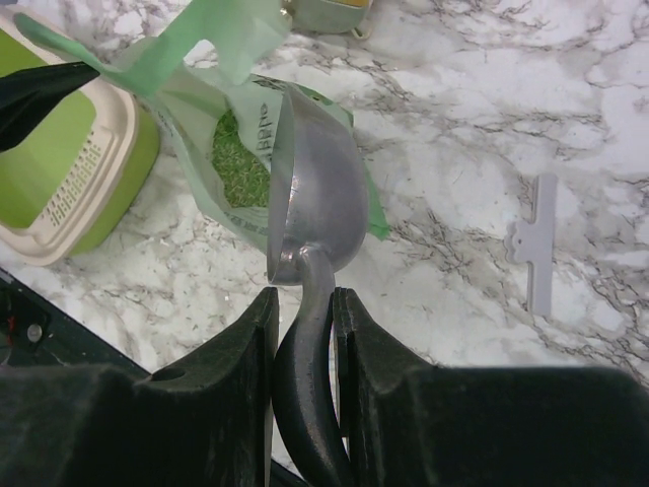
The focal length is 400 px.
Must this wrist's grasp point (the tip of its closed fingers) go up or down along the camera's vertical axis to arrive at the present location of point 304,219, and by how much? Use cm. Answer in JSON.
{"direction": "up", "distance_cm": 2.8}

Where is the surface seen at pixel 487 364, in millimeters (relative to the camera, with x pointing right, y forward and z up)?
(175, 432, -130)

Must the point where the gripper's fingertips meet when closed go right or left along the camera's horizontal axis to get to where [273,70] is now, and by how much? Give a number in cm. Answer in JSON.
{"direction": "left", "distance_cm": 6.5}

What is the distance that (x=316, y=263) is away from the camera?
5.95 inches

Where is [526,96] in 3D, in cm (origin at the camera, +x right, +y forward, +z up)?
(22.2, 43.9, 16.4)

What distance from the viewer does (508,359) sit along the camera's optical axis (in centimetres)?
42.7

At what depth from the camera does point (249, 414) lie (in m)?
0.084

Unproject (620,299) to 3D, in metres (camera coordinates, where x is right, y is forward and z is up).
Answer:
(0.297, 0.399, -0.055)

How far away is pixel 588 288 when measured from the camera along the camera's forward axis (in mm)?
408

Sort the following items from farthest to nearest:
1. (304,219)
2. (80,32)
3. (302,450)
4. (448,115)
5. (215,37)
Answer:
(80,32), (448,115), (215,37), (304,219), (302,450)

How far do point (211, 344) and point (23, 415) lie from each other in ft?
0.198

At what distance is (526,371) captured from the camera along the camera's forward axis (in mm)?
34

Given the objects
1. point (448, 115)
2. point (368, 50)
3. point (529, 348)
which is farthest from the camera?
point (368, 50)

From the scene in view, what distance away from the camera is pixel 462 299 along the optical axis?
1.459 feet

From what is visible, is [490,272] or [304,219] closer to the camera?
[304,219]

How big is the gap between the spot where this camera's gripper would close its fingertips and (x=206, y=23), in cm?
22.7

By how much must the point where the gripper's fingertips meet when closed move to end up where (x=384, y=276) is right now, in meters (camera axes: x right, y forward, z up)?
(0.076, 0.324, -0.019)

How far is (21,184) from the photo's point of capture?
662 mm

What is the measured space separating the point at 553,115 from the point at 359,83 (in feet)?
0.737

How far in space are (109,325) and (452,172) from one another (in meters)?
0.530

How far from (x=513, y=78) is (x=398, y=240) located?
223 millimetres

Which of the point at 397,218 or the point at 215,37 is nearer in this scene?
the point at 215,37

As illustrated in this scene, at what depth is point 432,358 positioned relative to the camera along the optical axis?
17.73 inches

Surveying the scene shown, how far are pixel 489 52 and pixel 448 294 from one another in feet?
0.923

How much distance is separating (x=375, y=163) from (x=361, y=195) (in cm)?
32.7

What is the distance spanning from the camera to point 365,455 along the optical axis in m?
0.068
